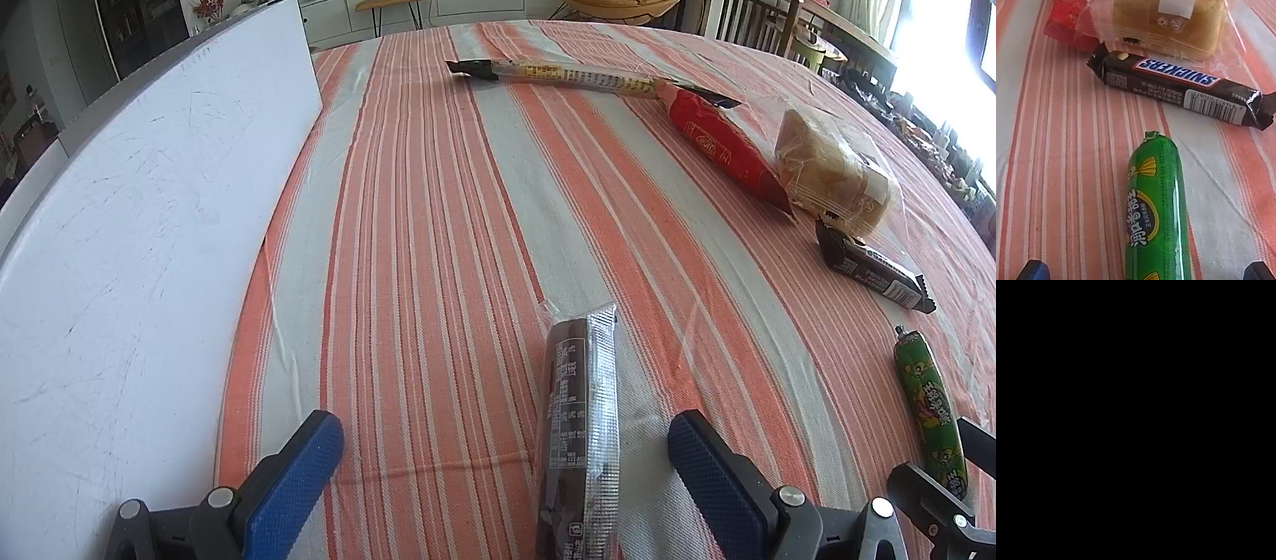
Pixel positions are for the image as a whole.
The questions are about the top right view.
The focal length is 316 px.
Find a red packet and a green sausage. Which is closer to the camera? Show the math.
Red packet: at (1068, 9), depth ≈ 19.2 cm
Green sausage: at (1158, 255), depth ≈ 10.2 cm
Compare the depths: 10.2 < 19.2
Closer to the camera: green sausage
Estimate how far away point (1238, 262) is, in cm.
12.1
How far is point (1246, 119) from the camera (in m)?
0.154
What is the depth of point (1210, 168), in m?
0.147
